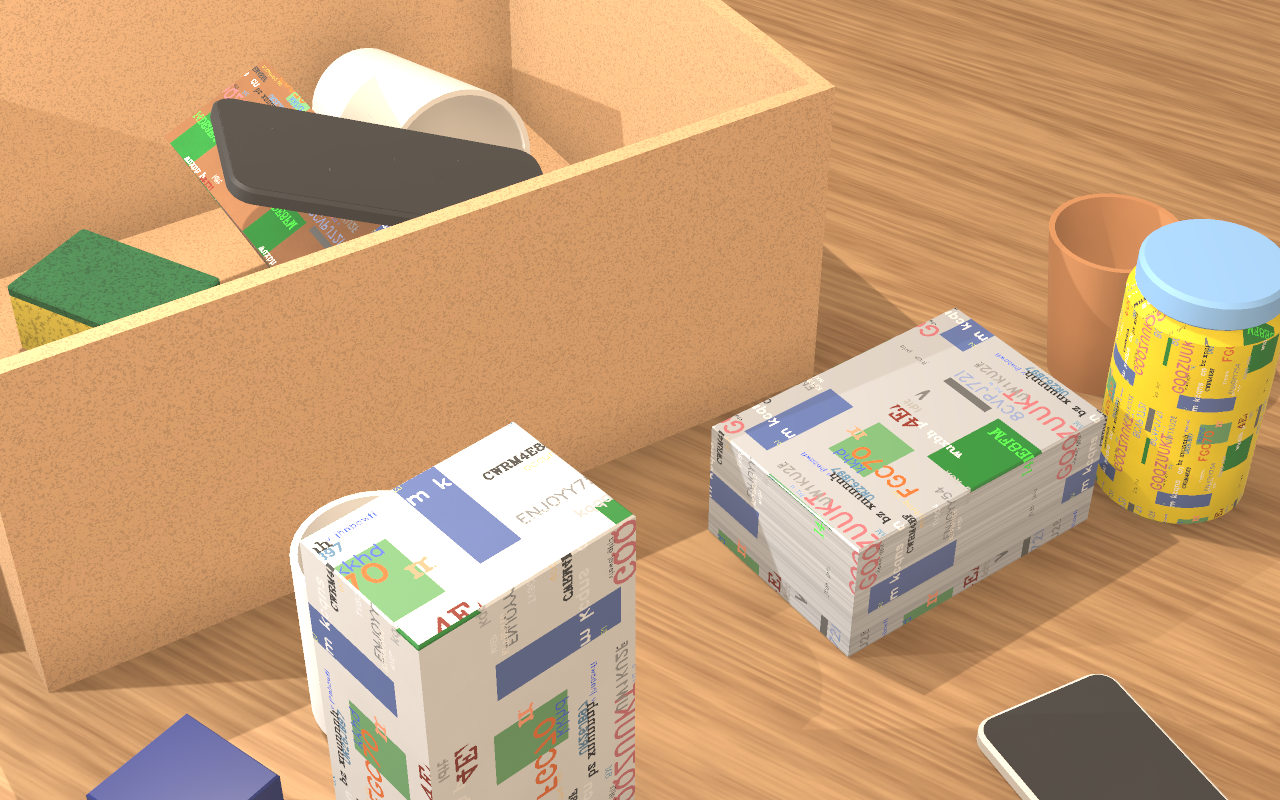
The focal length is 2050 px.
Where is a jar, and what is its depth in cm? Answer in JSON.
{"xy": [1191, 371], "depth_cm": 89.1}
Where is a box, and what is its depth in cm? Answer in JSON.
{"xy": [902, 477], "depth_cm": 88.4}
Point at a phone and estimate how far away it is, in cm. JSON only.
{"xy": [353, 164], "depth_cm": 92.5}
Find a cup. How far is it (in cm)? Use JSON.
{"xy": [1092, 286], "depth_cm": 97.7}
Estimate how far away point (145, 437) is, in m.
0.824
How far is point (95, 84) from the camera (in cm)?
105.7
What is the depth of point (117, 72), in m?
1.060
